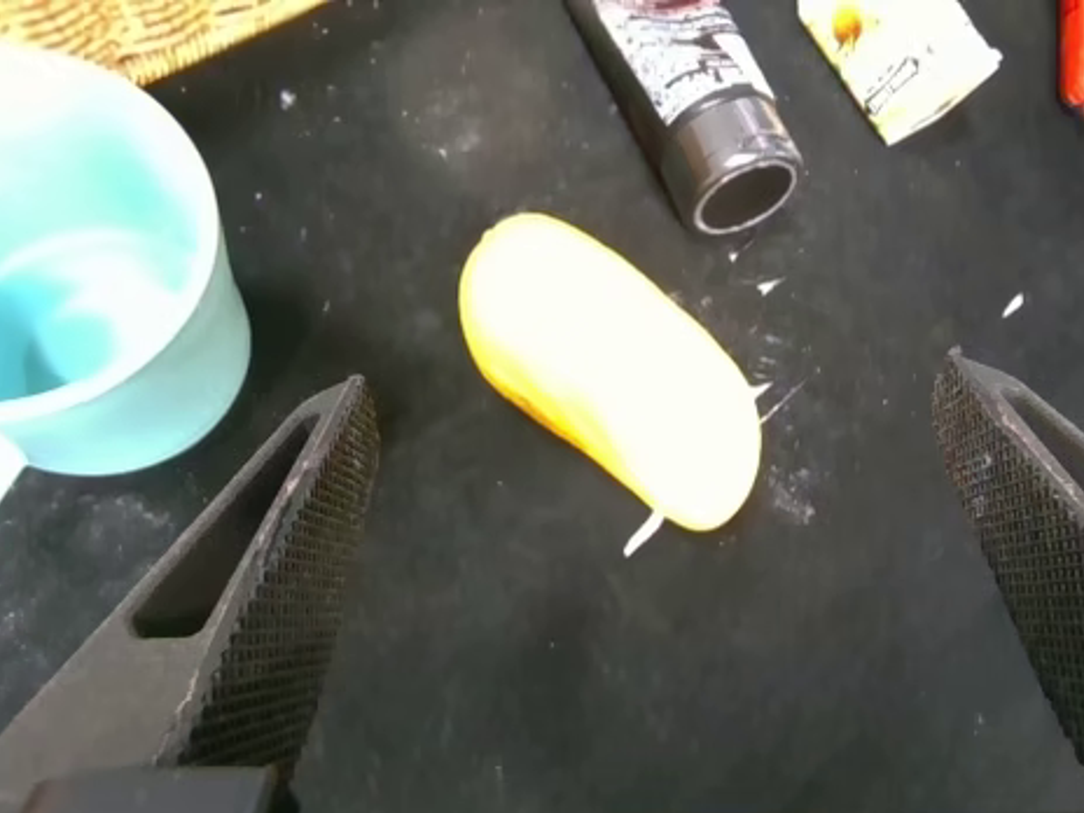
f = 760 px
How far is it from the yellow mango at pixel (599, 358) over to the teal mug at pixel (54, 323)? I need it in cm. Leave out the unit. 16.5
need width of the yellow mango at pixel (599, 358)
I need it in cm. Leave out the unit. 5.5
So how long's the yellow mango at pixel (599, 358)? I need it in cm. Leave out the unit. 11.5
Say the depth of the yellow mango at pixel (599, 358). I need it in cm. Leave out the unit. 23.0
